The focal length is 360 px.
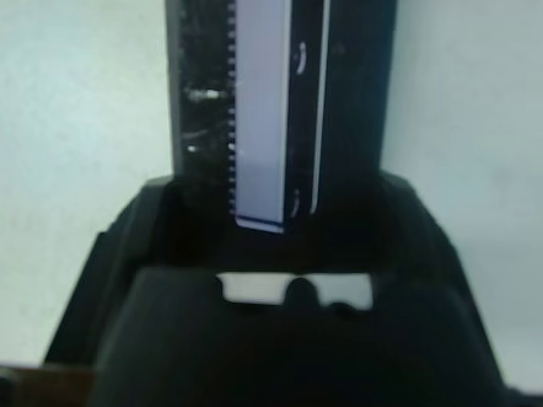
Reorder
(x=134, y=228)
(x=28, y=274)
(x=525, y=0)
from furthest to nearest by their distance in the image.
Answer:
(x=28, y=274) → (x=525, y=0) → (x=134, y=228)

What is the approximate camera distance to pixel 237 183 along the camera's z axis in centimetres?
9.5

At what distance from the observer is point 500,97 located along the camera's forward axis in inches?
5.06

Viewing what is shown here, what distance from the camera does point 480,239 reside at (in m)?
0.136

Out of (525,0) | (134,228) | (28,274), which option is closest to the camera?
(134,228)

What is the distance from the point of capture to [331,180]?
0.096m

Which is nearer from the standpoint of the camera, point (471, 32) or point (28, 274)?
point (471, 32)

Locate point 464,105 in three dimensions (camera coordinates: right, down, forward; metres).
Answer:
(0.069, -0.035, 0.129)

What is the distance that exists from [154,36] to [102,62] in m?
0.023

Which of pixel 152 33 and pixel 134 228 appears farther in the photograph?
pixel 152 33

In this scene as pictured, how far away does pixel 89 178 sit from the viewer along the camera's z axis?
148 millimetres

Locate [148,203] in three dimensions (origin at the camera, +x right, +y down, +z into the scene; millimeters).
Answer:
(-30, 0, 90)

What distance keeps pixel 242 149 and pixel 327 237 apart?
1.31 inches

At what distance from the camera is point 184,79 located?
3.57 inches

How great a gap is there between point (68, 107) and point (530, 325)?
20.3 cm

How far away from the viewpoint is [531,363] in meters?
0.144

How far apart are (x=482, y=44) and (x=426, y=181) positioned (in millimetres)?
51

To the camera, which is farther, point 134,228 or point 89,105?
point 89,105

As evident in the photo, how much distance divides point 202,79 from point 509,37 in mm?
111

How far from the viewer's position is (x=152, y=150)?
0.147 meters

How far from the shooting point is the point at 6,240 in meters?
0.150

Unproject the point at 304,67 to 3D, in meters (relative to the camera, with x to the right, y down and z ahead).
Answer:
(0.008, -0.032, 0.086)

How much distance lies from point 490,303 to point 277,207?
103mm
